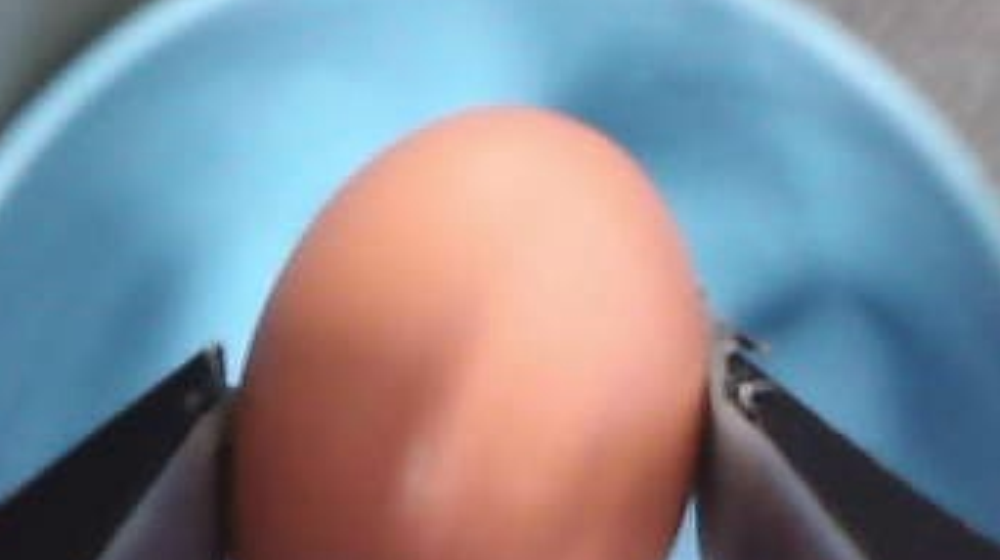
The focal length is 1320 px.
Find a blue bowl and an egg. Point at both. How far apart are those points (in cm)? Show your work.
Blue bowl: at (121, 233), depth: about 15.2 cm
Egg: at (473, 400), depth: about 10.3 cm
Difference across the image: about 4.1 cm
Depth difference = 15.2 - 10.3 = 4.9 cm
Straight-line distance = sqrt(difference across the image^2 + depth difference^2) = sqrt(4.1^2 + 4.9^2) = 6.4 cm
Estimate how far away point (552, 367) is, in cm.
10.5
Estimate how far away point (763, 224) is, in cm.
15.8
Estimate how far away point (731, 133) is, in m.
0.151
